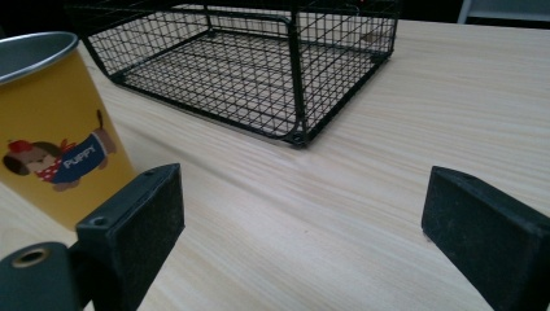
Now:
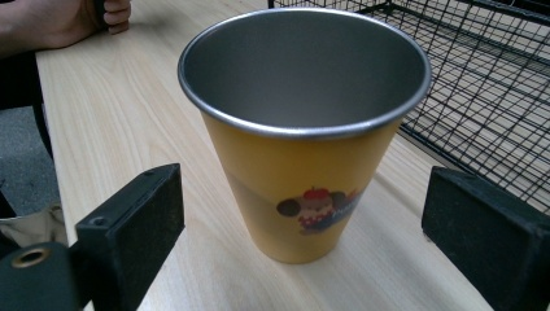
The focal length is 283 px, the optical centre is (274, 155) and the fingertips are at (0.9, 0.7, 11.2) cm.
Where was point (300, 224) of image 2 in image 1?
[43, 180]
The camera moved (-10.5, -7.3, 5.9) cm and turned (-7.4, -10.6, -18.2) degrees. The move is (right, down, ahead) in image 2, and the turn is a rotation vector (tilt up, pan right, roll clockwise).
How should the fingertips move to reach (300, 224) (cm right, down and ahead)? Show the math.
In image 1: (43, 180)
Lens distortion: small
Corrected for the turn = (43, 180) rotated by (7.4, 10.6, 18.2) degrees = (125, 85)
Disparity in x = 125 − 300 = -175 px
Pixels from centre = 125 − 274 = -149 px
Depth = (focal length × move right − pixels from centre × move ahead) / disparity = (283 × (-10.5) − (-149) × 5.9) / (-175) = (-2971.5 − (-879.1)) / (-175) = -2092.4 / (-175) = 12.0 cm
Right of the camera = (x − centre x) × depth / focal length = (300 − 274) × 12.0 / 283 = 1.1 cm
Down from the camera = (y − centre y) × depth / focal length = (224 − 155) × 12.0 / 283 = 2.9 cm
From the fingertips = (right, down, depth) − fingertips = (1.1, 2.9, 12.0) − (0.9, 0.7, 11.2) = (0.2, 2.2, 0.8) cm
Is that point where the fingertips would close? no
